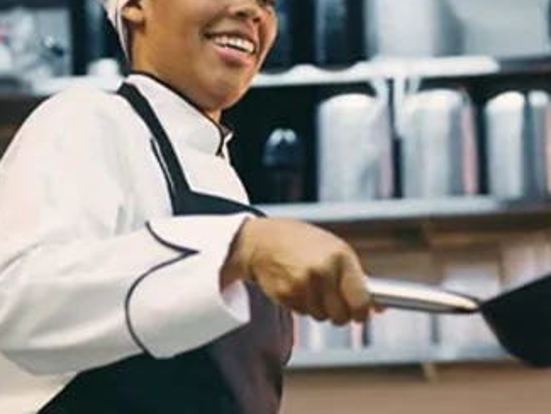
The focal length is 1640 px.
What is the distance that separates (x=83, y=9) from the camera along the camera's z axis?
3947mm

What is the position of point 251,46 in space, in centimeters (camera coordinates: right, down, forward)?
(-2, -14, 144)

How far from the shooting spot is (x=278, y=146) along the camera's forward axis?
3.78 meters

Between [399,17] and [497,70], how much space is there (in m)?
0.28

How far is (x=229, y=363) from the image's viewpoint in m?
1.30

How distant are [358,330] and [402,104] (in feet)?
1.73

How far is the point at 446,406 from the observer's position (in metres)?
3.99

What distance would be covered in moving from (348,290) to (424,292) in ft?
0.17

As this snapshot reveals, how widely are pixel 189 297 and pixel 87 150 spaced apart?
21cm

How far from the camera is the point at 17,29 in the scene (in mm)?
3895

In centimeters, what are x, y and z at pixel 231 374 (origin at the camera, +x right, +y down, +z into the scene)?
(-3, 13, 130)

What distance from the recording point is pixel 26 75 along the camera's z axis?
386cm

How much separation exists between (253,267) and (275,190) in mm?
2649

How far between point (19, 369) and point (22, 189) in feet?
0.50

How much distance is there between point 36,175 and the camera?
48.9 inches

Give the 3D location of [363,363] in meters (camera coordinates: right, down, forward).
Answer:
(0.20, 0.35, 3.65)

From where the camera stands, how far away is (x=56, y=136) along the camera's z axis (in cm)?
128

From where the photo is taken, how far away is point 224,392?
1285mm
